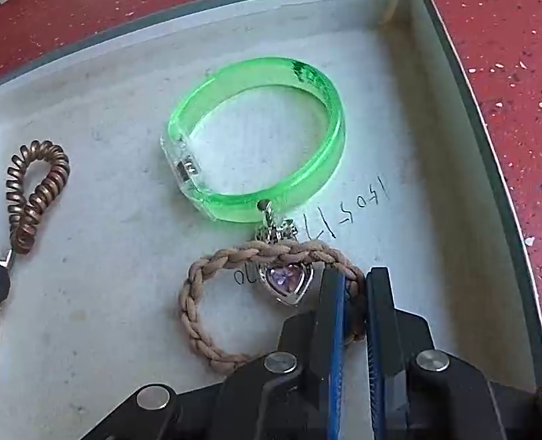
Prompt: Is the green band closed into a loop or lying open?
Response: Closed into a loop

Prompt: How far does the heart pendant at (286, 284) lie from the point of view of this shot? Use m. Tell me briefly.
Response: It's about 0.136 metres away.

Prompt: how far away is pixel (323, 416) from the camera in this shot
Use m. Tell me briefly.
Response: Looks like 0.069 metres.

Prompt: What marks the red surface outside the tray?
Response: Small pale specks

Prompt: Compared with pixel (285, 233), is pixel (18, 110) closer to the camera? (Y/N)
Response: N.

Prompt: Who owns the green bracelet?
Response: The photo can't show who owns it.

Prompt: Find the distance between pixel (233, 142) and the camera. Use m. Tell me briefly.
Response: About 0.171 metres from the camera.

